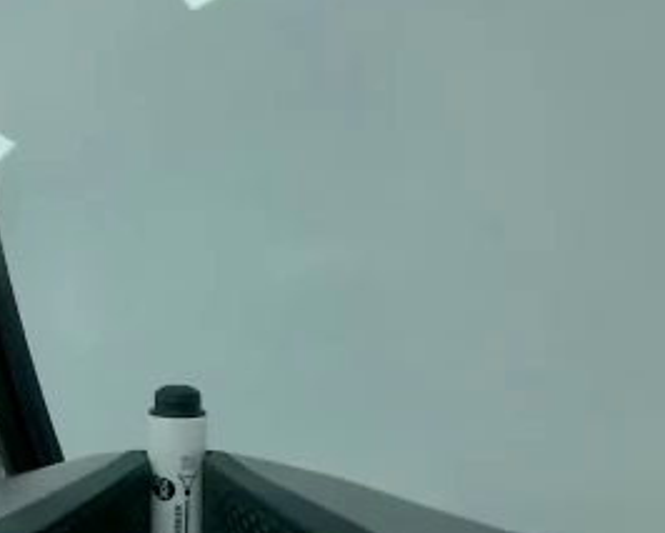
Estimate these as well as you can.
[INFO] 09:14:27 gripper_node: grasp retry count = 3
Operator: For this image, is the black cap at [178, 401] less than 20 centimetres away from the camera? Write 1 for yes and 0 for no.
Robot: 1
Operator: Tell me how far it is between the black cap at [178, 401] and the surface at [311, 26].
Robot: 16 centimetres
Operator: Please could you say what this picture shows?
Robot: The picture shows a white marker with a black cap held in a gripper in front of a plain, pale grey-green surface.
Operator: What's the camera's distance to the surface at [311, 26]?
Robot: 16 centimetres
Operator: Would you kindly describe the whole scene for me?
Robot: A dark gripper reaches in from the bottom of the view, holding a white marker with a black cap upright between its jaws. Behind it is a plain, smooth, pale grey-green surface with a couple of bright reflections near the upper left. A dark strip runs along the left edge.
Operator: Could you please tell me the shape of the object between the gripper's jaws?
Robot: A cylinder
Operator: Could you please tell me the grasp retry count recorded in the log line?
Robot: The grasp retry count is 3.
